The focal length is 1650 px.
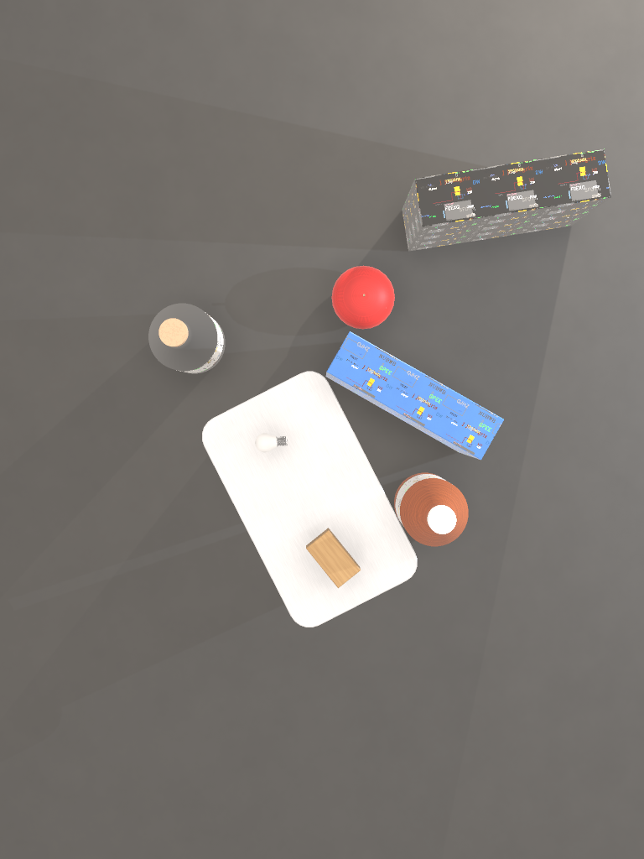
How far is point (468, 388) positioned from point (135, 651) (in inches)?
20.77

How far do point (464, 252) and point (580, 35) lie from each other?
1.000ft

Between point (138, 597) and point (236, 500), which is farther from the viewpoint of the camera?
point (138, 597)

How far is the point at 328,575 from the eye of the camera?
1.84m

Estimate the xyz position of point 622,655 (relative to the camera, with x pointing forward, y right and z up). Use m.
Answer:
(2.051, 0.374, -0.281)

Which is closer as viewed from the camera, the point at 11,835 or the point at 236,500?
the point at 236,500

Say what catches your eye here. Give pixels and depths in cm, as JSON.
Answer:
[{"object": "block", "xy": [333, 558], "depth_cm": 184.4}]

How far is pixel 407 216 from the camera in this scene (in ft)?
6.47

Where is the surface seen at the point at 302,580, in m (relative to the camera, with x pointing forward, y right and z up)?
(1.883, -0.023, -0.172)

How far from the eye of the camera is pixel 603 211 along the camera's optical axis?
6.701 feet

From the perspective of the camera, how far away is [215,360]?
1972 mm

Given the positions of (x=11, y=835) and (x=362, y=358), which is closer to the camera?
(x=362, y=358)

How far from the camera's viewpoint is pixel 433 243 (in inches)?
78.34

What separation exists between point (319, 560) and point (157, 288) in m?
0.43

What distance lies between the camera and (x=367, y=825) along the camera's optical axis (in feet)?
6.74

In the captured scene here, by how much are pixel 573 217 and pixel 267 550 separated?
0.53m

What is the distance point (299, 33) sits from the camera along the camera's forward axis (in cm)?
203.9

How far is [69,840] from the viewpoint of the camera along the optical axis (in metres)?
2.05
